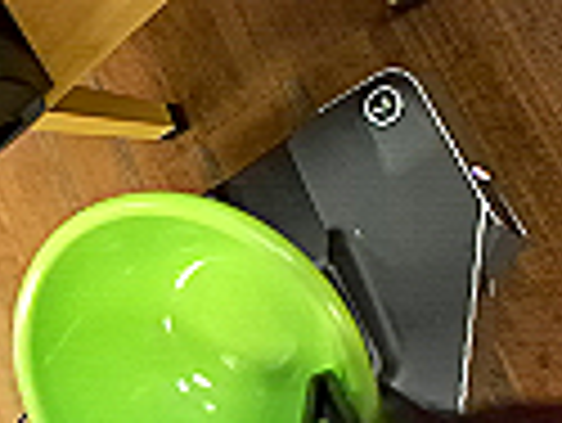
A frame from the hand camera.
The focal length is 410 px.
- the green bowl located at (182, 321) depth from viewpoint: 16.9cm
- the spot at pixel (74, 56) depth (from camera): 35.4cm
- distant one of the spot at pixel (519, 119), the spot at pixel (281, 384): The spot at pixel (519, 119)
- the spot at pixel (447, 155) depth estimate: 55.0cm
- more remote of the spot at pixel (469, 182) and the spot at pixel (343, 371): The spot at pixel (469, 182)
